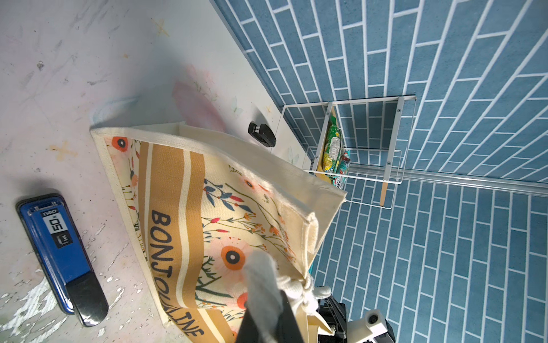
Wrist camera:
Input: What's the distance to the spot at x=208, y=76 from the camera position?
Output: It's roughly 15.0 inches from the lens.
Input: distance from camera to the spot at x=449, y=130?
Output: Estimated at 21.0 inches.
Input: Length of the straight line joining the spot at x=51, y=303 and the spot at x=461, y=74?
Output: Roughly 29.7 inches in a straight line.
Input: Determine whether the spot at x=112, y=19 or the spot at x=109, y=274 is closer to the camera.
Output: The spot at x=112, y=19, by the look of it.
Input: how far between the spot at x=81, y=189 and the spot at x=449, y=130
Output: About 32.1 inches.
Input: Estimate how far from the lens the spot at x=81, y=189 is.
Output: Close to 9.8 inches.
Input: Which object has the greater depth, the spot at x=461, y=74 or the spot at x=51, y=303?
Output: The spot at x=461, y=74 is more distant.
